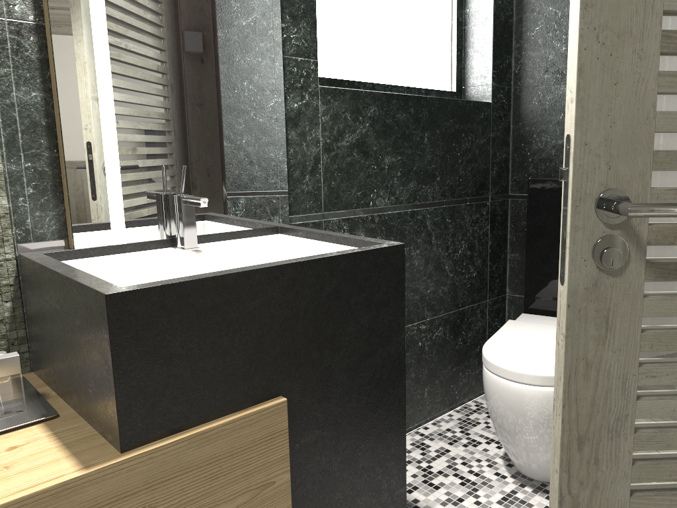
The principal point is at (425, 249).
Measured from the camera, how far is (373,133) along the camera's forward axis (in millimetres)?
2331

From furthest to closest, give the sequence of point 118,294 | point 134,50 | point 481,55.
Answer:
point 481,55 → point 134,50 → point 118,294

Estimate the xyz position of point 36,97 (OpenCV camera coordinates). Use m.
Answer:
(-1.00, -0.39, 1.48)

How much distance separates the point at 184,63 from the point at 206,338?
2.97 ft

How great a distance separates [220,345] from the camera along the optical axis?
1265 mm

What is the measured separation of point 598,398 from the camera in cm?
107

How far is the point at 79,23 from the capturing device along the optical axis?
149 centimetres

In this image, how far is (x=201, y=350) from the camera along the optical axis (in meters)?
1.23

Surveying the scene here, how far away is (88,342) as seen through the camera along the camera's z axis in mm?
1186

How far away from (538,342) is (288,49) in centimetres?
147

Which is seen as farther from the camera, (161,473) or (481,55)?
(481,55)

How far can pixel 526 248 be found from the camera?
2847mm

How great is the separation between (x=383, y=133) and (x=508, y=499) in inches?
59.8

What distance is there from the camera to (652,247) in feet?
3.43

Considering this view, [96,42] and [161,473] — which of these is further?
[96,42]

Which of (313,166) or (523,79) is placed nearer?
(313,166)

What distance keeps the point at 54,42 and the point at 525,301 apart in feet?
7.14

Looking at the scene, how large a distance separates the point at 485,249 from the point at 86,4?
2009 millimetres

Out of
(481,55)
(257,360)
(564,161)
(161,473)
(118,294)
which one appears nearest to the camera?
(564,161)

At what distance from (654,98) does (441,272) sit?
1834mm

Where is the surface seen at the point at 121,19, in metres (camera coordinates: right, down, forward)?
(-0.82, -0.62, 1.56)

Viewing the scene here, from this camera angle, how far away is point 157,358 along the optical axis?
1.17 metres

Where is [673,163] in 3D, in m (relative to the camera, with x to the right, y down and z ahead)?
(0.43, -0.15, 1.00)
